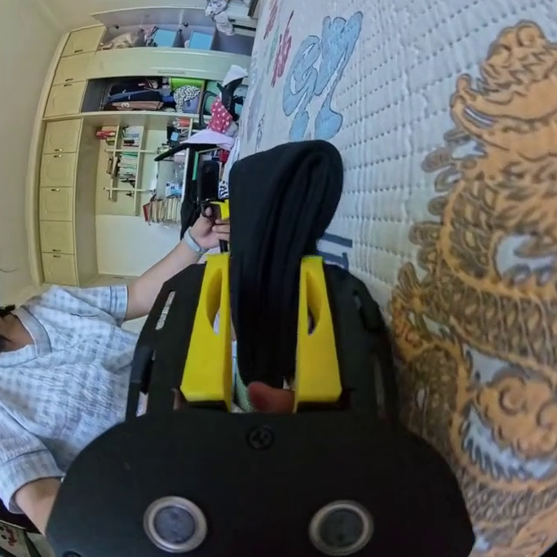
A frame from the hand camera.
pixel (373, 118)/pixel (115, 85) closer to camera:
Pixel (373, 118).
range to pixel (390, 143):
7cm.
more distant: pixel (261, 308) or pixel (88, 340):
Pixel (88, 340).
